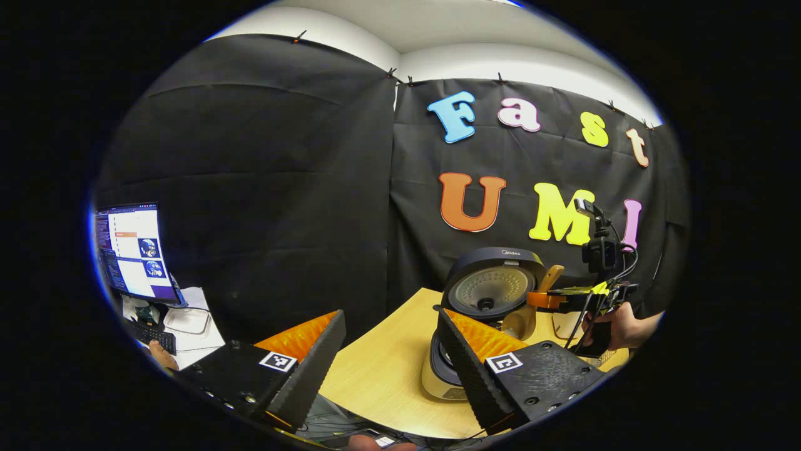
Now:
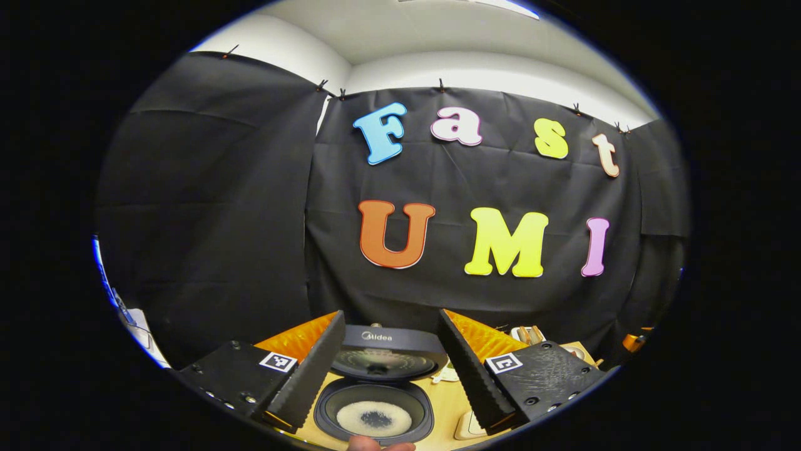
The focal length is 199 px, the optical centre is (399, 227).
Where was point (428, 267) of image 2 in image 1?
[499, 231]
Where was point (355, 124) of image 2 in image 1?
[429, 108]
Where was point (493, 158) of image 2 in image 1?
[550, 143]
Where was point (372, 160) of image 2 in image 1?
[448, 139]
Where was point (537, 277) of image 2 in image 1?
[585, 245]
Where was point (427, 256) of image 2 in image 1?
[499, 221]
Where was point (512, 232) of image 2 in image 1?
[566, 204]
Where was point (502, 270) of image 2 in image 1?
[558, 237]
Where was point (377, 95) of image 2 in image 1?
[445, 84]
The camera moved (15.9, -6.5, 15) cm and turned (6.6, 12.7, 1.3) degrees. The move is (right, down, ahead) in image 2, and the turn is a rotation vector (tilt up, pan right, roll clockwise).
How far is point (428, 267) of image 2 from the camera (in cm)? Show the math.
Same point in image 1: (499, 231)
Lens distortion: too large to triangulate
Depth ≈ 78.9 cm
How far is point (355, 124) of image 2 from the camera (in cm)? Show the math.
Same point in image 1: (429, 108)
Lens distortion: too large to triangulate
Depth ≈ 88.5 cm
